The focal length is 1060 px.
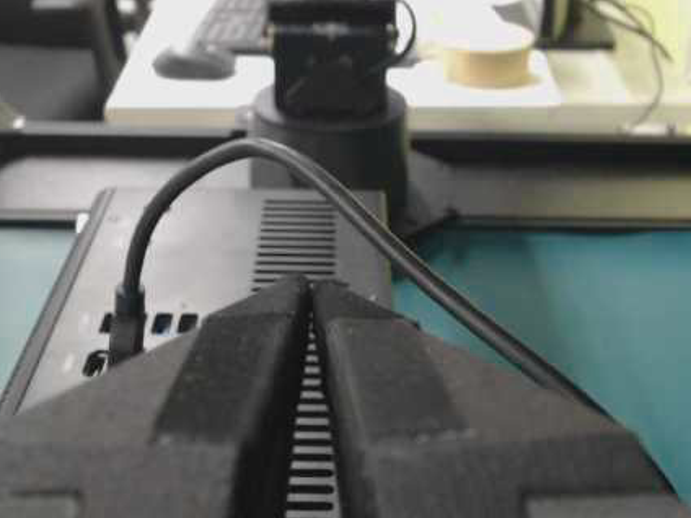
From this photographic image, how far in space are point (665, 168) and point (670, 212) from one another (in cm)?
8.8

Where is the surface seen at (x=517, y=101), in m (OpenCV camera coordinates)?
(0.171, -0.157, 1.062)

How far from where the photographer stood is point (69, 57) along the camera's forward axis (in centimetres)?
176.3

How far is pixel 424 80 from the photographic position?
43.53 inches

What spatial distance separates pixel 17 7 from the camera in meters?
1.766

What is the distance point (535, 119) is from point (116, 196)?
2.331 ft

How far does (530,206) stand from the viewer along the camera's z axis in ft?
2.700

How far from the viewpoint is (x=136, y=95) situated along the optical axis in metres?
1.038

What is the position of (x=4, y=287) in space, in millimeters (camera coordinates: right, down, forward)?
(-226, 19, 700)

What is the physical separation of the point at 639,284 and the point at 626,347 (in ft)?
0.279

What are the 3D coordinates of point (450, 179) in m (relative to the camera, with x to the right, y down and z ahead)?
(0.082, -0.062, 0.834)

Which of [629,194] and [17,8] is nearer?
[629,194]

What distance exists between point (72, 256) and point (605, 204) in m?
0.546

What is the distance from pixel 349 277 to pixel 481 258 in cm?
36.9

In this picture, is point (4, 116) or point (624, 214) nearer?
point (624, 214)

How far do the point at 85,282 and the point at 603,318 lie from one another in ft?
1.310

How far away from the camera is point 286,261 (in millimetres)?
379

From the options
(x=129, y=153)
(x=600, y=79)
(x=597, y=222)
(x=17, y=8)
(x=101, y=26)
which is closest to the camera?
(x=597, y=222)

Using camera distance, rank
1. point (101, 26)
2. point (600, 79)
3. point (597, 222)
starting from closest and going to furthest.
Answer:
point (597, 222), point (600, 79), point (101, 26)

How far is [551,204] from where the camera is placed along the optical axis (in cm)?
82.5

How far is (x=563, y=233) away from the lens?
77.1 centimetres

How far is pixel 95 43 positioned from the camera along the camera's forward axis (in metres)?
1.618

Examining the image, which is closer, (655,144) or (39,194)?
(39,194)
